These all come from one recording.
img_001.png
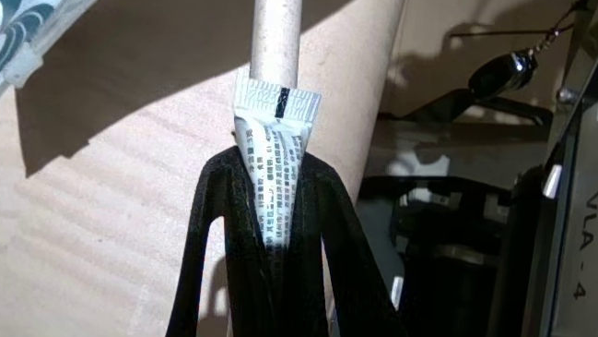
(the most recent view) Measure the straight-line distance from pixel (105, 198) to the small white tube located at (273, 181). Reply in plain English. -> approx 14.7 cm
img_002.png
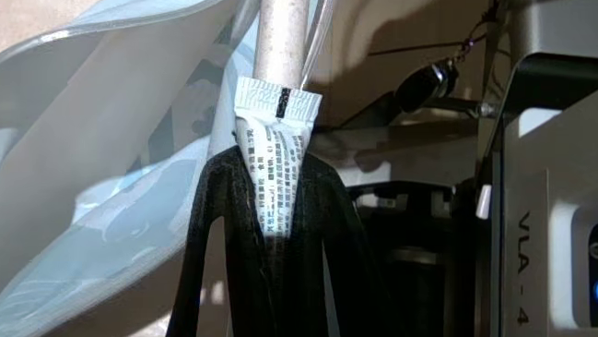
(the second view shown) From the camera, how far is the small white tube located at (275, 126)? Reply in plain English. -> Estimated at 11.0 cm.
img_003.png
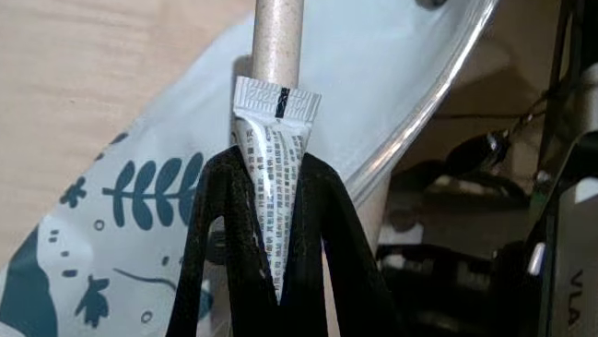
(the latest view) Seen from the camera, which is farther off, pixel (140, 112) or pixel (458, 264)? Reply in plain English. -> The more distant is pixel (458, 264).
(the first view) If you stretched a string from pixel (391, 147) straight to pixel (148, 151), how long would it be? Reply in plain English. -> About 58.4 cm apart.
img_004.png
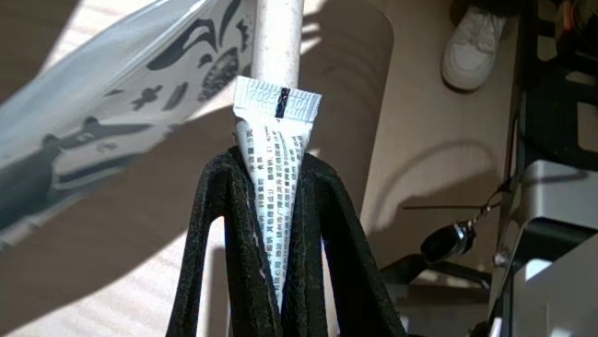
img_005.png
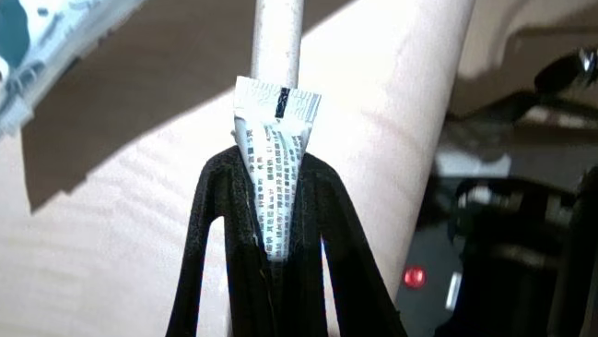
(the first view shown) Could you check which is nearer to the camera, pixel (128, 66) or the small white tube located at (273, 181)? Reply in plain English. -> The nearer one is the small white tube located at (273, 181).
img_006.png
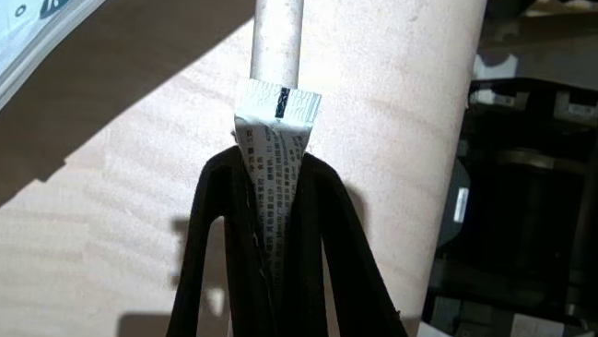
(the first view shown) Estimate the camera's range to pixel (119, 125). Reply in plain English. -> 24.2 cm from the camera.
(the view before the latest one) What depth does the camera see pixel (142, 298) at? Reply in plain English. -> It's 25.1 cm away.
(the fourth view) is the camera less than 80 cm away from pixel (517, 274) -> Yes.
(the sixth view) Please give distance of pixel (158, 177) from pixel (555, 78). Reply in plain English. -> Around 64.9 cm.
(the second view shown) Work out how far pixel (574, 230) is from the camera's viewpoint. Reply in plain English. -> It's 32.6 cm away.
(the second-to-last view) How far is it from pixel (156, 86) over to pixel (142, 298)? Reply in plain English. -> ~9.8 cm
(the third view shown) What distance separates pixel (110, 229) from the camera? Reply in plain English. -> 24.0 cm from the camera.
